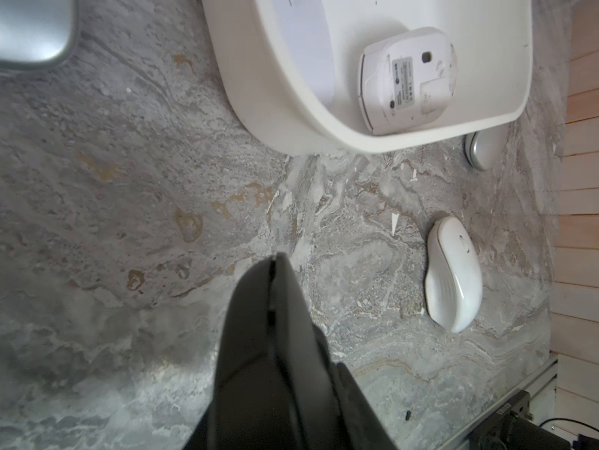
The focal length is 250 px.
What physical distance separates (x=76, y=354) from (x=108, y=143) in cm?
8.3

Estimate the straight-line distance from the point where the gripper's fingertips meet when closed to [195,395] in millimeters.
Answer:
67

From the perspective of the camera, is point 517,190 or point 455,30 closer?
point 455,30

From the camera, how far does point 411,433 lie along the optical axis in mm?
247

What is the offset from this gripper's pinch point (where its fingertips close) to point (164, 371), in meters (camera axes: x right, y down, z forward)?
(-0.061, 0.014, 0.024)

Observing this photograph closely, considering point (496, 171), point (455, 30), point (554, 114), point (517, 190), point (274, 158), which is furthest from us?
point (554, 114)

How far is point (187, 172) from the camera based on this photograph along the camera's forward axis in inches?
4.79

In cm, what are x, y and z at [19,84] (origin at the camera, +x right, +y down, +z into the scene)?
(-10.3, -4.8, 8.8)

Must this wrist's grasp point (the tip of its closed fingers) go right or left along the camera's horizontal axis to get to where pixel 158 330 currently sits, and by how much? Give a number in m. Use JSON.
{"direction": "left", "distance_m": 0.063}

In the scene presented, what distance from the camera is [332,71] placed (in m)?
0.14

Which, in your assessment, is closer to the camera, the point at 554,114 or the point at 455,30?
the point at 455,30

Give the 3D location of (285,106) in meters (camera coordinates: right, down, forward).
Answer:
(-0.005, -0.040, 0.092)

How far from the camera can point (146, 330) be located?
113 millimetres

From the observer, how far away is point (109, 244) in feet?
0.34

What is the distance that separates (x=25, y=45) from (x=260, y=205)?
0.343 feet

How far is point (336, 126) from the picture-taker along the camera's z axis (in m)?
0.09

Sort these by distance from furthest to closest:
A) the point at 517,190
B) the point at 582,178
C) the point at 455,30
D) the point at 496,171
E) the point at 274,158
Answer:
the point at 582,178 > the point at 517,190 > the point at 496,171 > the point at 455,30 > the point at 274,158

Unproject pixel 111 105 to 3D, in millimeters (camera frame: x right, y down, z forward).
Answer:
(-80, -47, 104)

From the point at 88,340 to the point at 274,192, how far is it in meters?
0.11

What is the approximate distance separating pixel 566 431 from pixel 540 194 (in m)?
0.50

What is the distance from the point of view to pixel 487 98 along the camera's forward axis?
0.679 ft

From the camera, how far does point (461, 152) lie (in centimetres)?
28.5

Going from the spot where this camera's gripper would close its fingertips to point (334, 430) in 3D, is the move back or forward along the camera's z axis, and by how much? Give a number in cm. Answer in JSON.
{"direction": "back", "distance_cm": 3.3}

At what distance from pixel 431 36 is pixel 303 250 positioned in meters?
0.16

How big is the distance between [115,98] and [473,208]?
1.138 ft

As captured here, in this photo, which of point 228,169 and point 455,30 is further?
point 455,30

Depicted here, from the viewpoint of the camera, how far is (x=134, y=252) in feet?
0.36
